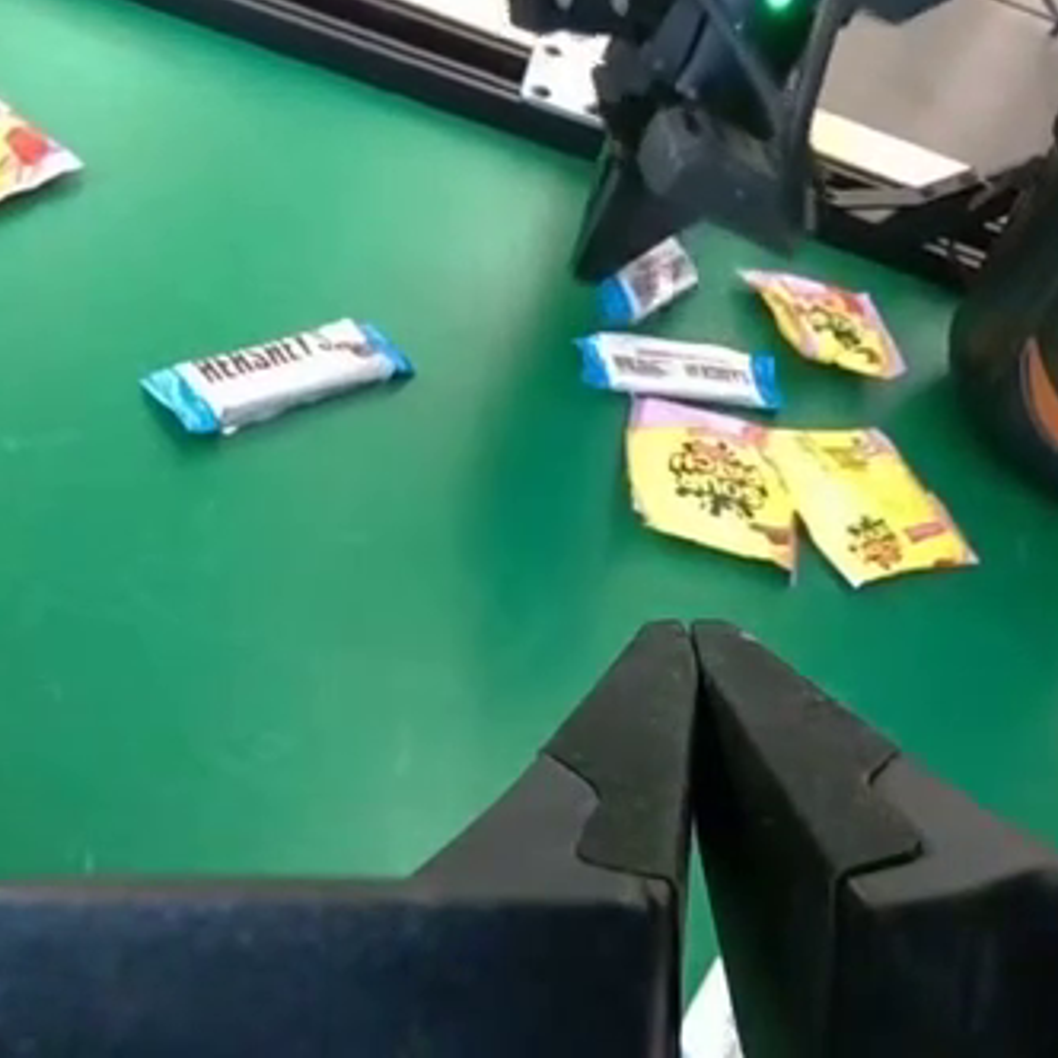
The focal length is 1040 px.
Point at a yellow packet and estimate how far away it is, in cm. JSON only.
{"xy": [712, 501], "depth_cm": 39.3}
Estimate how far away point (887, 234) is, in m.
0.57
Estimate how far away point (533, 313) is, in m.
0.45
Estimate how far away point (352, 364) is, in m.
0.38
